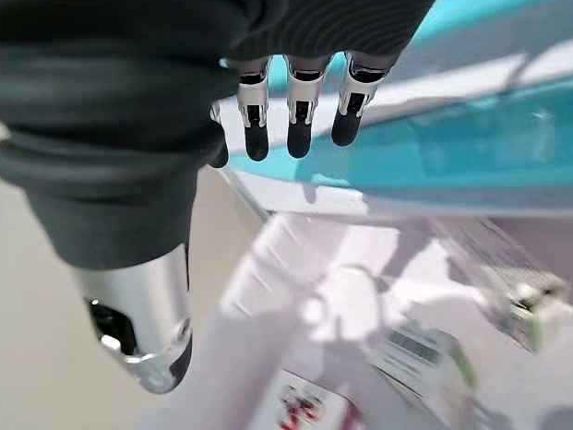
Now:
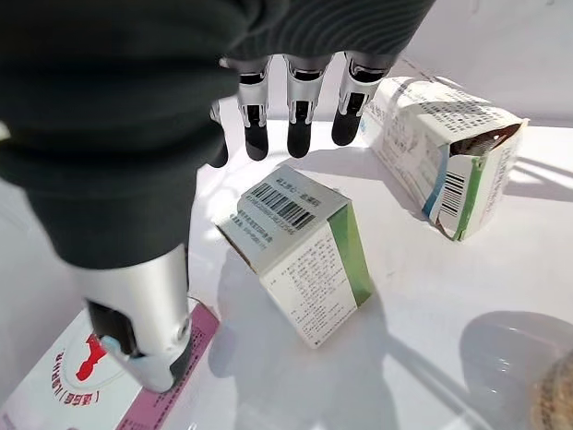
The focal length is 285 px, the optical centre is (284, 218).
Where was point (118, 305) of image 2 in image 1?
on the gripper
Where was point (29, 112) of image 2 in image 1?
on the gripper
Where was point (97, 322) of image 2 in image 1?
on the gripper
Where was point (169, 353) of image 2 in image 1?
on the gripper
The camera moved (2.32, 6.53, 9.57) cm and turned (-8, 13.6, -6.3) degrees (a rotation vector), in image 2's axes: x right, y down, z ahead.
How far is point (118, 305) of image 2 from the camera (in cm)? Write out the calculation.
In image 1: it moves with the camera, so can't triangulate
Depth by eye ≈ 6.1 cm
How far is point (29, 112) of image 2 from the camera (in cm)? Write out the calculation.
In image 1: it moves with the camera, so can't triangulate
Depth by eye ≈ 4.0 cm
